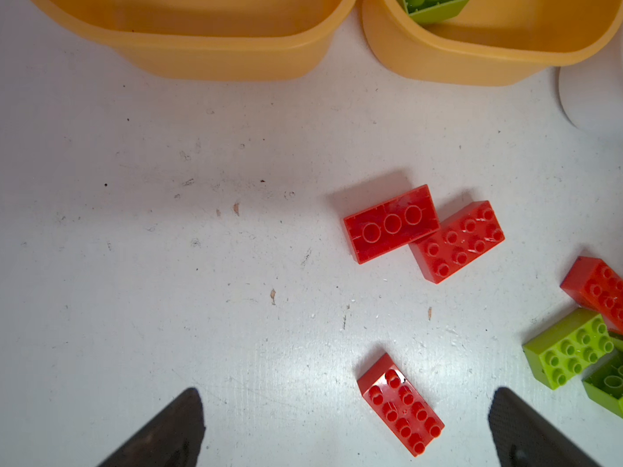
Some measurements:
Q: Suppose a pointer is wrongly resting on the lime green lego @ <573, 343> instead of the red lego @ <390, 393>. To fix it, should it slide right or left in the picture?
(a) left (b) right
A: (a)
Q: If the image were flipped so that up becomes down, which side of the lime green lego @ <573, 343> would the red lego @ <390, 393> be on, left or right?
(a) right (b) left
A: (b)
